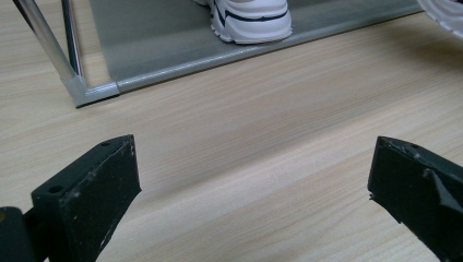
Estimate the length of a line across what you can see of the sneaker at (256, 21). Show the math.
Actual size ≈ 8.4 cm
Opposite edges: (211, 21), (291, 21)
Size in the image = 291 − 211 = 80 px
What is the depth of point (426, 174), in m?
0.066
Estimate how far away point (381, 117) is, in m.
0.206
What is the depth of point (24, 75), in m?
0.213
